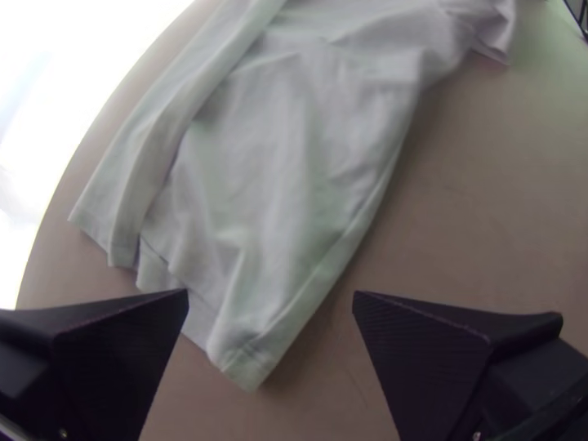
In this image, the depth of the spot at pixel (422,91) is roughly 212 millimeters.
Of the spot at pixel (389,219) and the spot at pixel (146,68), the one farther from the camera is the spot at pixel (146,68).
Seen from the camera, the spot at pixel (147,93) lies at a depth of 337 millimeters.
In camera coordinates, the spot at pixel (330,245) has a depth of 175 millimeters.
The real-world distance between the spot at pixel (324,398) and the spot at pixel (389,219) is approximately 128 millimeters.
